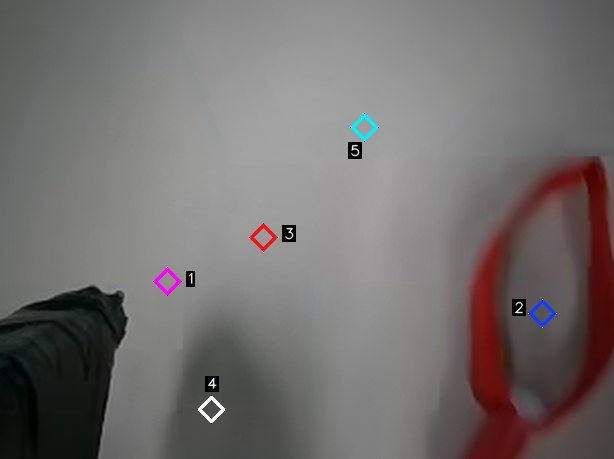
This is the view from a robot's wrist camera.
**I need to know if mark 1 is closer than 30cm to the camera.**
yes

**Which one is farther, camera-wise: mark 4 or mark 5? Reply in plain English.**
Mark 5, I'd say.

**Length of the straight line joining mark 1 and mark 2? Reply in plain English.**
That's roughly 6.1cm.

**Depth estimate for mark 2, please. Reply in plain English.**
12.6cm from the camera.

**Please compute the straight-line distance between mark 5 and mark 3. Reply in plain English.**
My estimate is 2.9cm.

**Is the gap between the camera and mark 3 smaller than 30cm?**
yes

